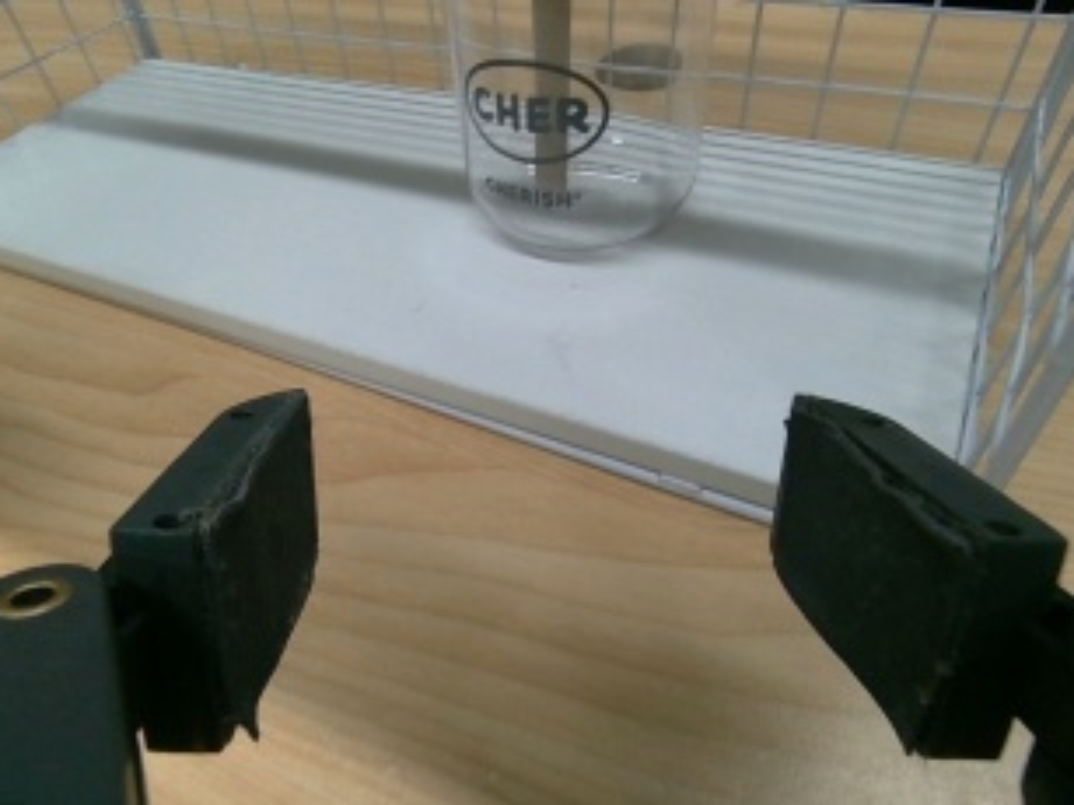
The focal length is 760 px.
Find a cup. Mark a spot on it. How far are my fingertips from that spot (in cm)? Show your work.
Where the fingertips would meet: pixel (545, 463), depth: about 11.2 cm
Cup: pixel (582, 71), depth: about 18.4 cm
Forward = object depth - fingertip depth = 18.4 - 11.2 = 7.2 cm
Right of the fingertips: about 1.5 cm
Down from the fingertips: about -9.1 cm
Total distance = sqrt(forward^2 + right^2 + down^2) = sqrt(7.2^2 + 1.5^2 + (-9.1)^2) = 11.7 cm
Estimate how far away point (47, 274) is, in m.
0.277
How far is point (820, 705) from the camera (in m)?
0.150
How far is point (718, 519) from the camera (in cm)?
18.2
